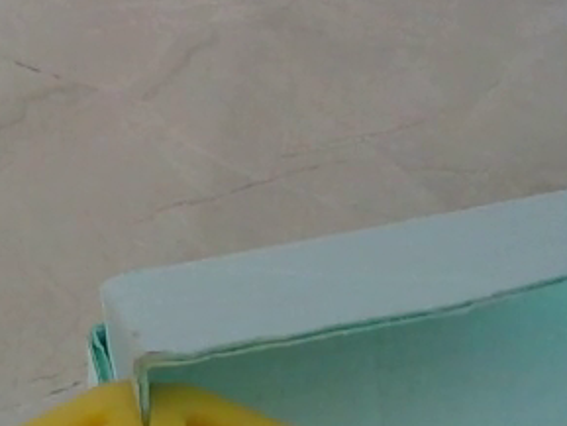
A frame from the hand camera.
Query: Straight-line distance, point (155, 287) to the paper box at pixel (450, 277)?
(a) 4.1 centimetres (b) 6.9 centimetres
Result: (a) 4.1 centimetres
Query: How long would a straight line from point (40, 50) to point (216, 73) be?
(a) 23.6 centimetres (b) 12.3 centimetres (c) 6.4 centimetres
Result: (c) 6.4 centimetres
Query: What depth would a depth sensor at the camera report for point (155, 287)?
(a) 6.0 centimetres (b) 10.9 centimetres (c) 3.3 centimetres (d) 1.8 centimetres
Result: (b) 10.9 centimetres
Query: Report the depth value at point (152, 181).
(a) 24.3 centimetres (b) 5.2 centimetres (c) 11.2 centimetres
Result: (a) 24.3 centimetres
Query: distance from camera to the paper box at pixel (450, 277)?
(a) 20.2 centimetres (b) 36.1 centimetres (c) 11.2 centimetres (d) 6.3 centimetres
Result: (c) 11.2 centimetres
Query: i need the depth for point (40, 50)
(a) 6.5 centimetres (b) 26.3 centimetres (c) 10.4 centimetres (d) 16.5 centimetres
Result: (b) 26.3 centimetres
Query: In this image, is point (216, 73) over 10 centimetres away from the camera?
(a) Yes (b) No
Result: (a) Yes
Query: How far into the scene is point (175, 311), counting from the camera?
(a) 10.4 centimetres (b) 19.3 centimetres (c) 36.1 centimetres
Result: (a) 10.4 centimetres
